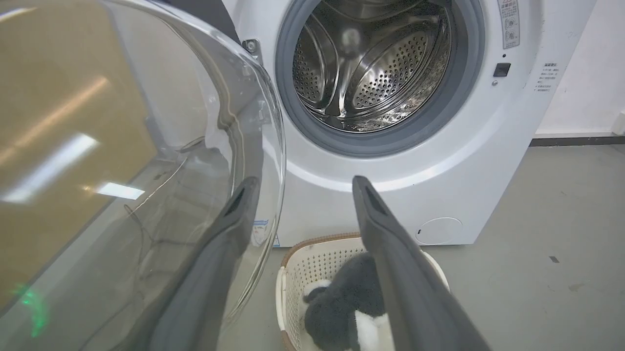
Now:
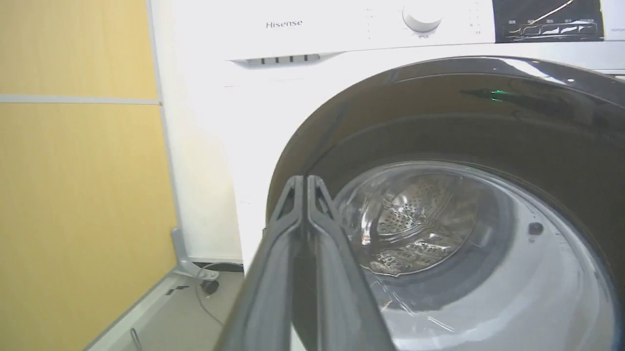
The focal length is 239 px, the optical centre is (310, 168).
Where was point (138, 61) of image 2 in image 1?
out of view
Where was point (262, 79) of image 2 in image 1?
out of view
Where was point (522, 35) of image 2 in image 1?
out of view
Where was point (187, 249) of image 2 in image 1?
[165, 138]
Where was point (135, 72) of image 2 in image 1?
out of view
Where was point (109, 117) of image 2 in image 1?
out of view
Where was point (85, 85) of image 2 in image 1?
out of view
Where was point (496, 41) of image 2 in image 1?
out of view
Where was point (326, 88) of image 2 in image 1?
out of view
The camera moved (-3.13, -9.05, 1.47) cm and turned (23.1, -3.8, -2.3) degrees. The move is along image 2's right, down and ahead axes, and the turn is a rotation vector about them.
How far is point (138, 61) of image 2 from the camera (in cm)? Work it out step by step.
Match in image 1: out of view, so can't triangulate
Estimated depth ≈ 83.1 cm
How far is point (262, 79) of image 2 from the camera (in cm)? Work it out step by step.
Match in image 1: out of view, so can't triangulate
Estimated depth ≈ 36.6 cm
